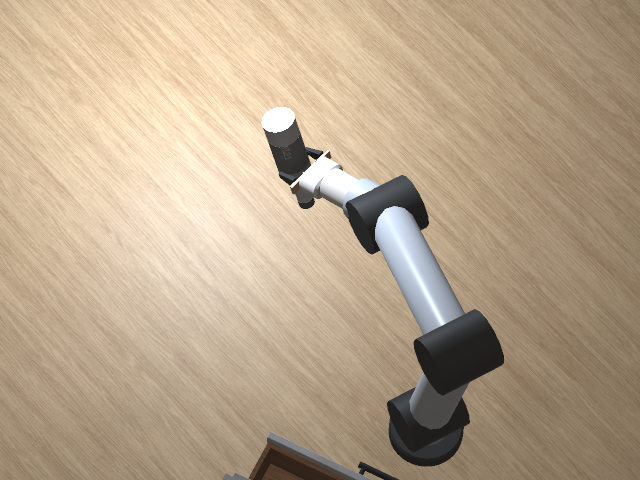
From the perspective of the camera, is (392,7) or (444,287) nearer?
(444,287)

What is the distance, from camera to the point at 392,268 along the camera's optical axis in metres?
4.25

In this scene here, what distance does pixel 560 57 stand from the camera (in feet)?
15.98

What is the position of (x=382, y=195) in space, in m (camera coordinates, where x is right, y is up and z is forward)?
(0.109, 0.077, 4.356)

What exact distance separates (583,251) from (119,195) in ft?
2.88

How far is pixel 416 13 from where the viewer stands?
4.91 m

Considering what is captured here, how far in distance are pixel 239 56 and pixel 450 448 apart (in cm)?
91.2

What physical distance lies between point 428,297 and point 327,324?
0.51 meters

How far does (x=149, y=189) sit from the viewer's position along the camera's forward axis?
4732mm

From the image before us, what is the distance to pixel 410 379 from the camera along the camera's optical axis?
4.57m

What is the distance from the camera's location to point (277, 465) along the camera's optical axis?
4.15 meters

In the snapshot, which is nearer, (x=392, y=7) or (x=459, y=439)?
(x=459, y=439)

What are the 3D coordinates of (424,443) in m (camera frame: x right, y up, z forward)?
(0.184, -0.358, 4.404)

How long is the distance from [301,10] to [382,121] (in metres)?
0.29

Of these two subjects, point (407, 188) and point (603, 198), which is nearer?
point (407, 188)

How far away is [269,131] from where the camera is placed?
4.42m

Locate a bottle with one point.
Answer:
(287, 147)

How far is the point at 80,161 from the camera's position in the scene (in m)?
4.76
